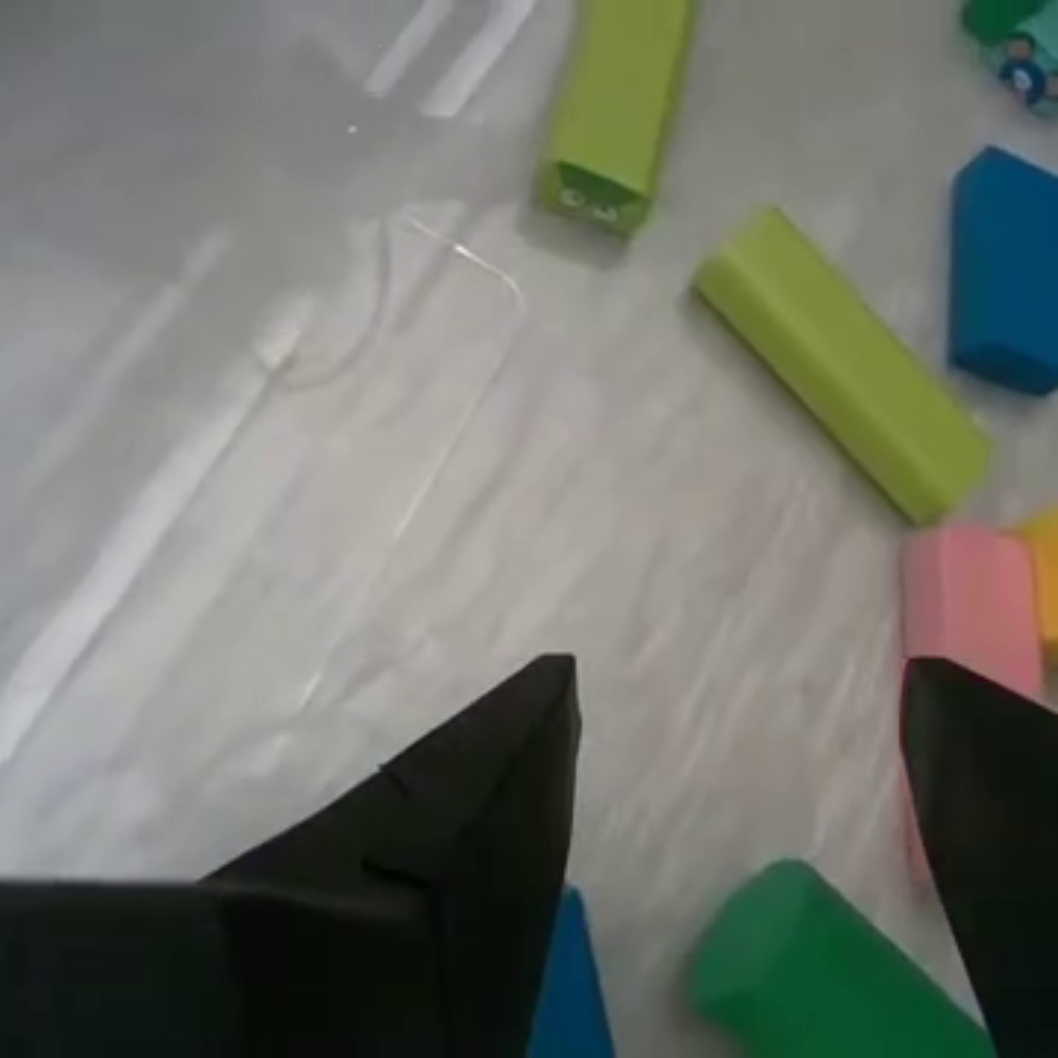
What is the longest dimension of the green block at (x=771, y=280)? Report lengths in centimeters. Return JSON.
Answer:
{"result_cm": 7.5}
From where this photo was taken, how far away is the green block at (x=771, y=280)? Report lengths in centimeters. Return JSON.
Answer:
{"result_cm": 20.5}
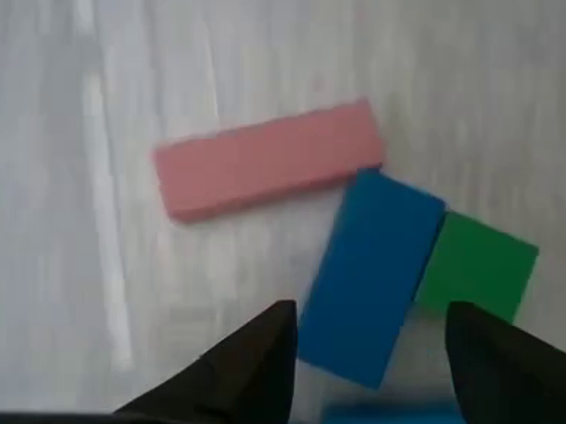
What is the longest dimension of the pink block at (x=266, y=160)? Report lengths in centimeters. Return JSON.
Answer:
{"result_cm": 7.2}
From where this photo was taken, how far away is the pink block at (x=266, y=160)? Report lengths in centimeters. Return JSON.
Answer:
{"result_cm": 15.3}
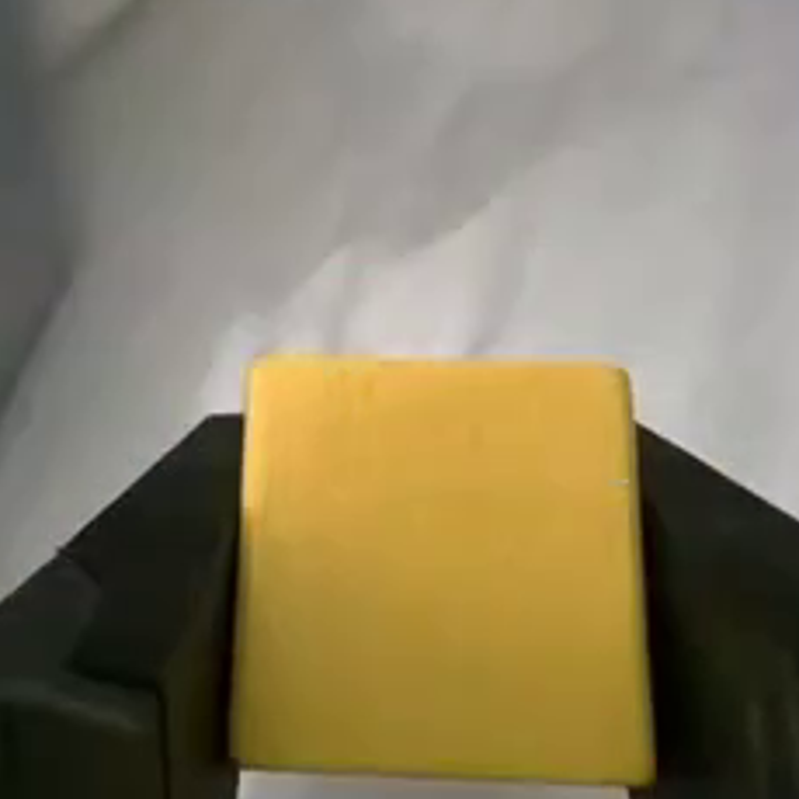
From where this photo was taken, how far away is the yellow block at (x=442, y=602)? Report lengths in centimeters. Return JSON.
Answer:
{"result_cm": 8.0}
